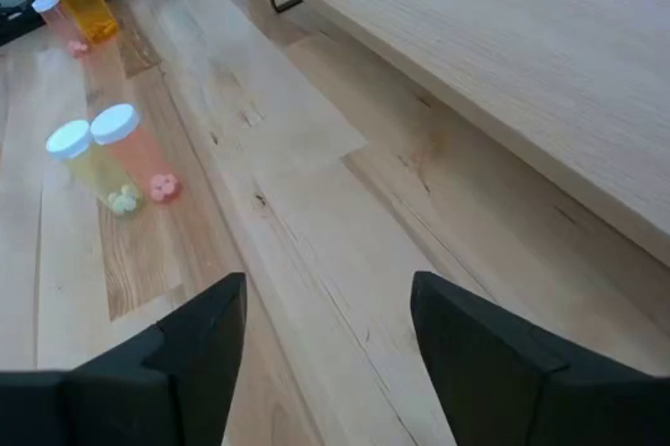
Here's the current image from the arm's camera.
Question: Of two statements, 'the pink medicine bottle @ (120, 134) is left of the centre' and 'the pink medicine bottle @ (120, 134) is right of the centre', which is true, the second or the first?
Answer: the first

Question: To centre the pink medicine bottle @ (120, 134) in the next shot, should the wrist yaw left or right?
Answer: left

